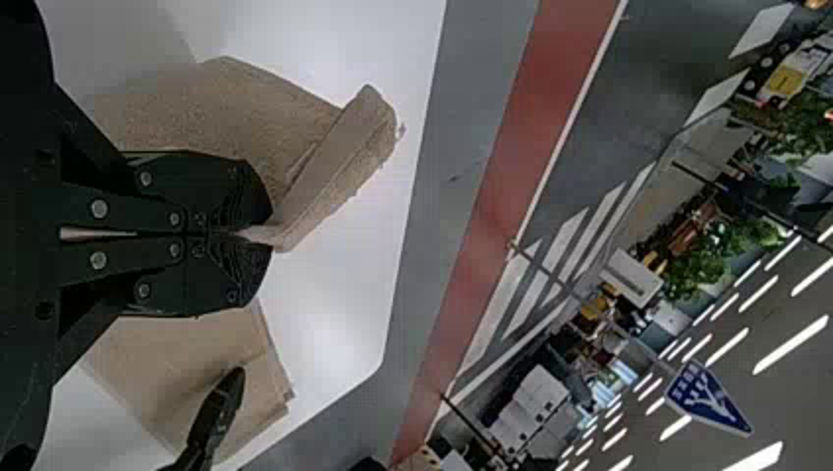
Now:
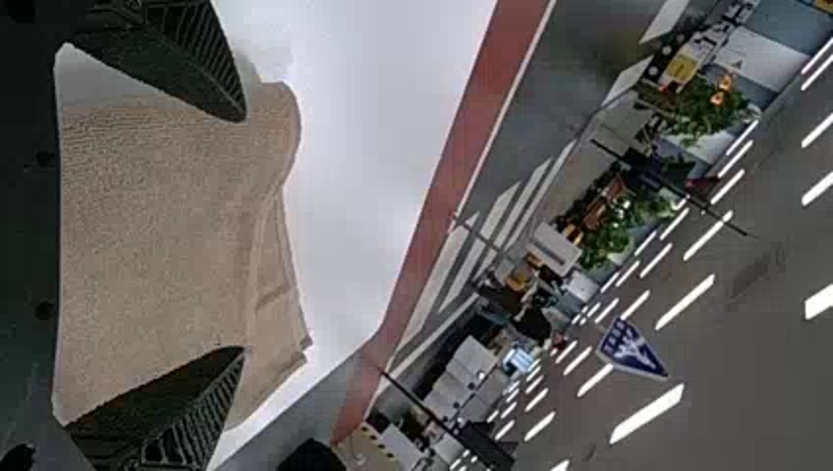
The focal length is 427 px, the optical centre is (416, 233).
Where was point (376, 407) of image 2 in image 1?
[437, 431]
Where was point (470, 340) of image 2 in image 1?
[539, 369]
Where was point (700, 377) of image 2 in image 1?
[805, 436]
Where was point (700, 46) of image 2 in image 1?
[809, 55]
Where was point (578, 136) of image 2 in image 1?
[657, 159]
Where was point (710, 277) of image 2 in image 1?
[822, 318]
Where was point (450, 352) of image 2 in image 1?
[518, 380]
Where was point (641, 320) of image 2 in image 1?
[735, 362]
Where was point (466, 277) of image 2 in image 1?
[531, 305]
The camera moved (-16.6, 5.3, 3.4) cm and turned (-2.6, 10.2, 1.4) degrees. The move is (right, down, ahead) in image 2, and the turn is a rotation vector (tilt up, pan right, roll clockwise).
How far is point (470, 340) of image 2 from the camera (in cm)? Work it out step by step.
Match in image 1: (539, 369)
Lens distortion: small
Corrected for the turn = (539, 369) rotated by (2.6, -10.2, -1.4) degrees = (462, 342)
Parallax in x = 462 − 470 = -8 px, too small to triangulate
Estimated depth ≈ 883.6 cm
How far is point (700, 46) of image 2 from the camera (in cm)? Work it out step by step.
Match in image 1: (809, 55)
Lens distortion: small
Corrected for the turn = (809, 55) rotated by (2.6, -10.2, -1.4) degrees = (689, 49)
Parallax in x = 689 − 700 = -11 px
Pixels from centre = 689 − 416 = 273 px
Depth = (focal length × move right − pixels from centre × move ahead) ÷ parallax = (427 × (-16.6) − 273 × 3.4) ÷ (-11) = (-7088.2 − 928.2) ÷ (-11) = -8016.4 ÷ (-11) = 728.8 cm
